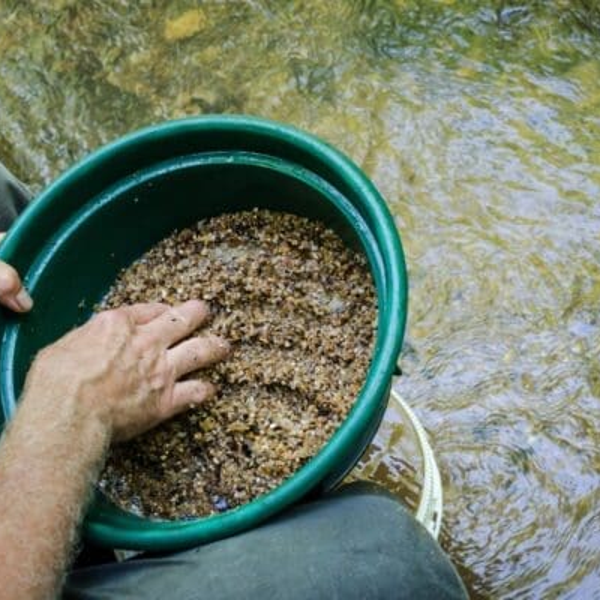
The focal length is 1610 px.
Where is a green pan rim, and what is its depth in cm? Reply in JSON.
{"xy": [371, 386], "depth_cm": 119.6}
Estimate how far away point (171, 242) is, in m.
1.442
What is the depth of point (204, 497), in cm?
133.3
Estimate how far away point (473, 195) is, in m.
1.750
